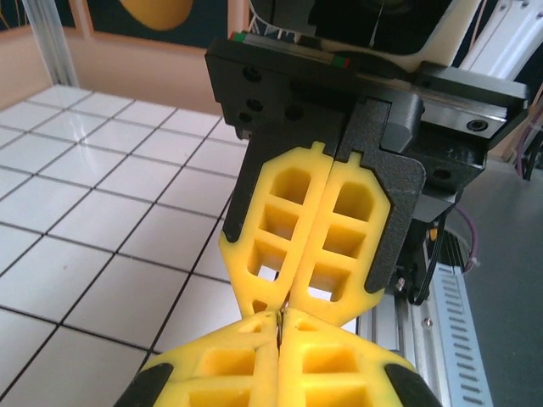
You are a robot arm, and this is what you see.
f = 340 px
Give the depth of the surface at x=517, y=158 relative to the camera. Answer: 63.3 cm
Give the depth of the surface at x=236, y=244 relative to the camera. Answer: 10.0 cm
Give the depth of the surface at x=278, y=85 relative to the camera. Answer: 10.9 cm
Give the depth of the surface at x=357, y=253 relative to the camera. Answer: 9.8 cm
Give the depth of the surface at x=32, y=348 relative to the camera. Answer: 31.9 cm
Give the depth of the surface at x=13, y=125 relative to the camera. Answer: 60.8 cm
